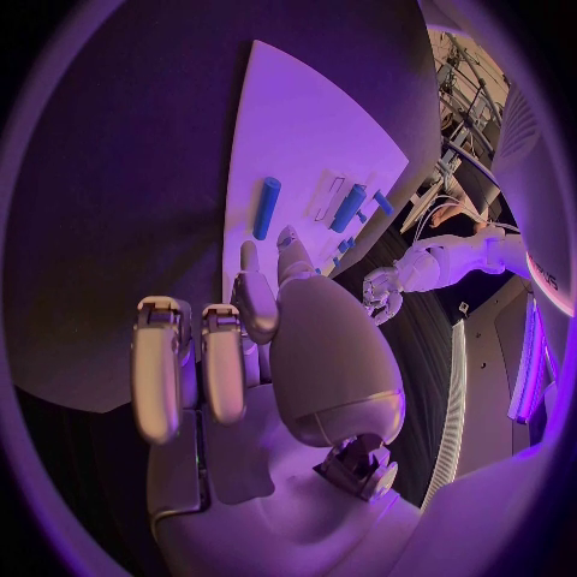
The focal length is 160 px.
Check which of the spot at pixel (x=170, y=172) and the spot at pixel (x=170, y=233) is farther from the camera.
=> the spot at pixel (x=170, y=233)
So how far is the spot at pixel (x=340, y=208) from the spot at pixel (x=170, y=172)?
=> 194 millimetres
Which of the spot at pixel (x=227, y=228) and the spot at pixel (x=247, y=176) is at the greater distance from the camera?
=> the spot at pixel (x=227, y=228)
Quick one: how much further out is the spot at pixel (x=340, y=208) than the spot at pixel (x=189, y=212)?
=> 95 millimetres
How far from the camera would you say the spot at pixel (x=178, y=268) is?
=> 134 millimetres
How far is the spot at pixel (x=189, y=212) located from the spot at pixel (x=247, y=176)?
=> 49 millimetres
